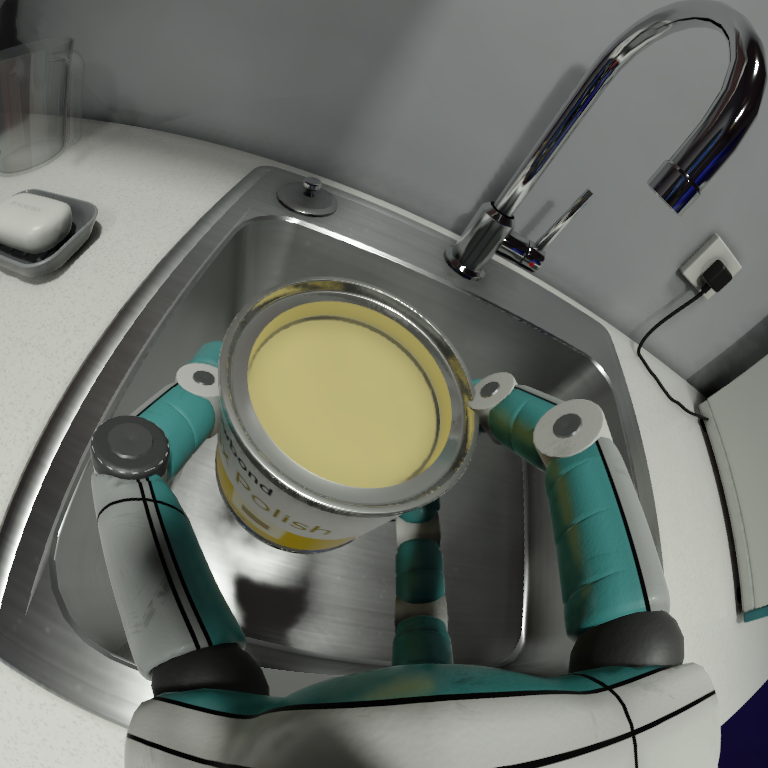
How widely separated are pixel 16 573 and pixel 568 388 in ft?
1.870

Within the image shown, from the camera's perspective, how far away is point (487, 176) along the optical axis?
0.380 meters

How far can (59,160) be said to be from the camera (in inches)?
10.24

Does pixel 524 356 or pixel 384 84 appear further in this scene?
pixel 524 356

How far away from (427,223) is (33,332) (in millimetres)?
428

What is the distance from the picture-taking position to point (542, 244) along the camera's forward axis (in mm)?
361

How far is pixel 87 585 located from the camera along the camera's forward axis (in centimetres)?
15.1

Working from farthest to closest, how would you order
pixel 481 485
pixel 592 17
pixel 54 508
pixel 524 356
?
pixel 481 485 > pixel 524 356 > pixel 592 17 > pixel 54 508

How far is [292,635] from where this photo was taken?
0.288 metres

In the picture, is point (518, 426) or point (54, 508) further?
point (54, 508)

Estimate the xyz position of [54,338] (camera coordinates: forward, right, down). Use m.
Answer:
(0.181, -0.222, -0.031)

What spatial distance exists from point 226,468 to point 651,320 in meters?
0.634

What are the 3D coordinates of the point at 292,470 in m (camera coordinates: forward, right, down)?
(0.080, -0.020, 0.019)

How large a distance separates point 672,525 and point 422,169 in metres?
0.519

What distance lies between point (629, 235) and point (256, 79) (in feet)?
1.651

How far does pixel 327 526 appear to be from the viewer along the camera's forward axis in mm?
91

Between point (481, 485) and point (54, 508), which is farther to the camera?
point (481, 485)

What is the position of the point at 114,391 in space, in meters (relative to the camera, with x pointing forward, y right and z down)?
(0.184, -0.162, 0.005)

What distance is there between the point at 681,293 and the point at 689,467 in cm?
26.6

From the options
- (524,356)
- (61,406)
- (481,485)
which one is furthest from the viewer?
(481,485)

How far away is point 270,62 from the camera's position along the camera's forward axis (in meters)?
0.291

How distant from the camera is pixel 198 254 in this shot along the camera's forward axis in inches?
10.40

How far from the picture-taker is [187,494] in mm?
322
